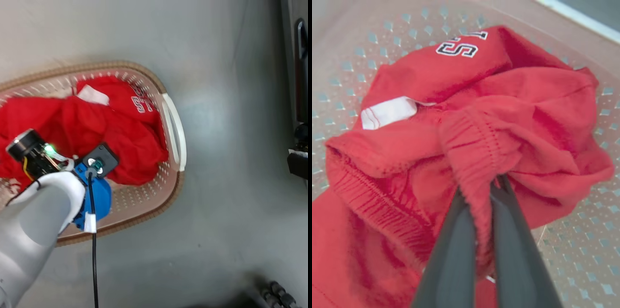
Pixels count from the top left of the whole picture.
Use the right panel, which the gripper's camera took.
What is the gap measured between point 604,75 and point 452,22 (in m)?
0.108

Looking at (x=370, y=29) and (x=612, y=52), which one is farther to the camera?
(x=370, y=29)

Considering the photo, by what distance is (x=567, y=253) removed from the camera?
0.519 ft

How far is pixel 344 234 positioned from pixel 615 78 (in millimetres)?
211

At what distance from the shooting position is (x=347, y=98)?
165 millimetres

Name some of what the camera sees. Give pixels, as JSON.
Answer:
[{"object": "clothing", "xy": [523, 107]}]

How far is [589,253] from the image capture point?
0.138m

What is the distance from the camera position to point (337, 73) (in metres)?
0.147

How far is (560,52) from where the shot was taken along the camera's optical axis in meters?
0.127

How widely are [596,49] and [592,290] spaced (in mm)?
150

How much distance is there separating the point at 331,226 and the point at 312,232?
0.015 meters

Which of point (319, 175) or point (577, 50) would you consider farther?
point (319, 175)

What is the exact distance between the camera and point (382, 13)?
13.5 cm

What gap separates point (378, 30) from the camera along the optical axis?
143mm

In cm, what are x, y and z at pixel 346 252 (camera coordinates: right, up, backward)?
(-8.6, -7.1, -15.9)

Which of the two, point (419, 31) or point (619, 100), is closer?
point (619, 100)

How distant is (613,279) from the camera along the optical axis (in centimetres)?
11.6

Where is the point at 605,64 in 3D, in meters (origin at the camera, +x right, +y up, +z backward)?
(0.083, 0.054, -0.113)
